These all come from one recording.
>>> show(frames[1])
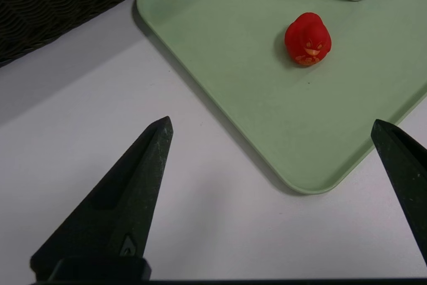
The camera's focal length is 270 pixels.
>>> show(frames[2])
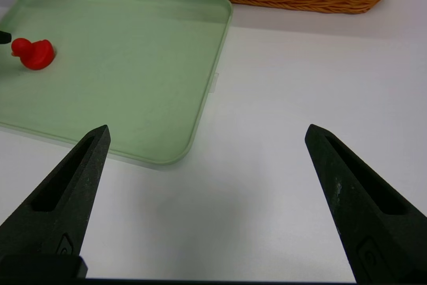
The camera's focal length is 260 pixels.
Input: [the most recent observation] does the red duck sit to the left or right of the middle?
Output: left
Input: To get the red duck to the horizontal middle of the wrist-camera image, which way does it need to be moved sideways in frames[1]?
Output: left
